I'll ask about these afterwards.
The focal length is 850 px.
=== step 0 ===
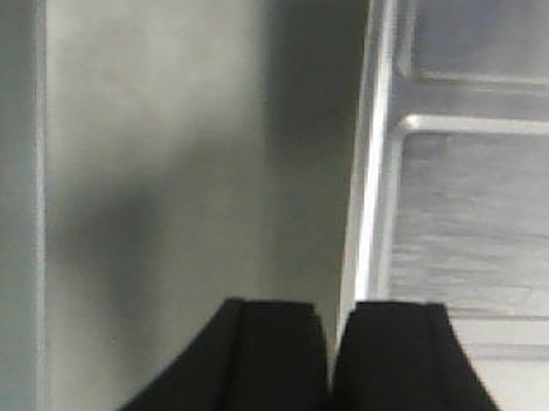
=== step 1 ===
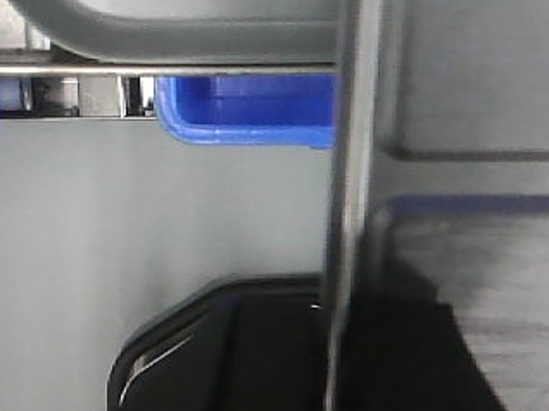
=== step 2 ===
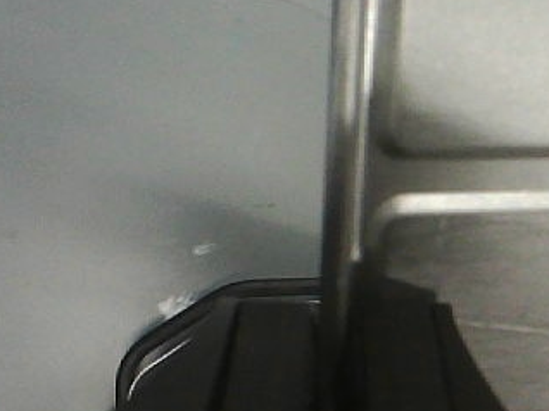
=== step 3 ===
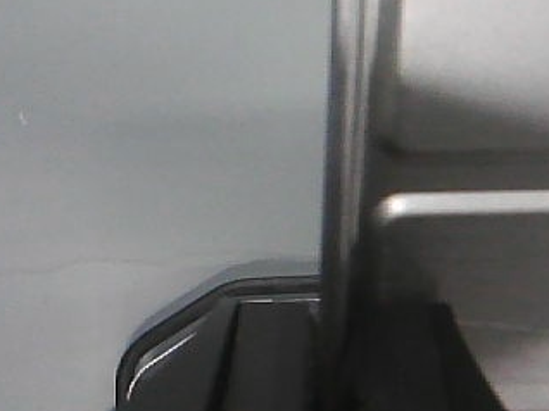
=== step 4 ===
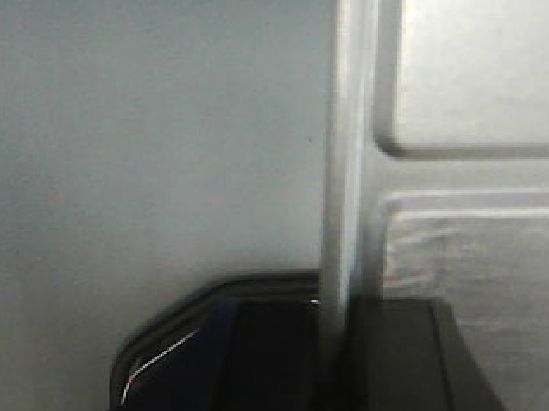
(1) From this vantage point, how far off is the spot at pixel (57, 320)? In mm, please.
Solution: 965 millimeters.
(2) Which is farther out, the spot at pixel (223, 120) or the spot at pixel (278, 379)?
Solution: The spot at pixel (223, 120).
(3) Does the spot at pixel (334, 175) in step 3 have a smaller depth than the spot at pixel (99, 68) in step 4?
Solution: Yes.
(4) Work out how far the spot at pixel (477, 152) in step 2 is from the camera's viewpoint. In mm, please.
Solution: 140 millimeters.
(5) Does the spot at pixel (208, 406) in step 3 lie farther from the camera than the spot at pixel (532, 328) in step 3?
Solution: No.
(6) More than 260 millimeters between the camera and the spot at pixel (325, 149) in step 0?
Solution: No.
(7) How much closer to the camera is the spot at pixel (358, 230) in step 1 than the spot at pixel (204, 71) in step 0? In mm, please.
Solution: 36 millimeters.
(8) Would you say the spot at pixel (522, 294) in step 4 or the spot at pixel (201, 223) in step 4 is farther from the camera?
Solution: The spot at pixel (201, 223) in step 4.
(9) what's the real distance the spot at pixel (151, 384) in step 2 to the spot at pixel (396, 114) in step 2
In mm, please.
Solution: 66 millimeters.
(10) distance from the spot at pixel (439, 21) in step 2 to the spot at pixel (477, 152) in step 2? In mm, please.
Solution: 23 millimeters.
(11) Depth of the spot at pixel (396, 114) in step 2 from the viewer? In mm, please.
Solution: 137 millimeters.
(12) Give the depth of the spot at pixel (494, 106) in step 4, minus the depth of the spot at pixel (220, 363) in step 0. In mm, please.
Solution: 25 millimeters.
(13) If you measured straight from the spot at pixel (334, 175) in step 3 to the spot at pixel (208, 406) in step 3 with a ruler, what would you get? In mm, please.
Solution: 36 millimeters.
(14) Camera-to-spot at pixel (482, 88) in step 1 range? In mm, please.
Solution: 119 millimeters.
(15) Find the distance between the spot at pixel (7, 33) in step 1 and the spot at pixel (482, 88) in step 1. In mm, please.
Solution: 199 millimeters.
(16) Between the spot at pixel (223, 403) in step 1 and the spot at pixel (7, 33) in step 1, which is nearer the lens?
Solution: The spot at pixel (223, 403) in step 1.
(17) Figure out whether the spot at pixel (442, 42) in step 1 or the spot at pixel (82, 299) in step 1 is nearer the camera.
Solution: The spot at pixel (442, 42) in step 1.
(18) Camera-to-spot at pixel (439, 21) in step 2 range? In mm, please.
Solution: 133 millimeters.
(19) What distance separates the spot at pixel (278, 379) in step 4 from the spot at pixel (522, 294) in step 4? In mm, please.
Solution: 57 millimeters.
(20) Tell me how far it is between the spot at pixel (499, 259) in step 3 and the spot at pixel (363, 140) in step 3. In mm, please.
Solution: 26 millimeters.
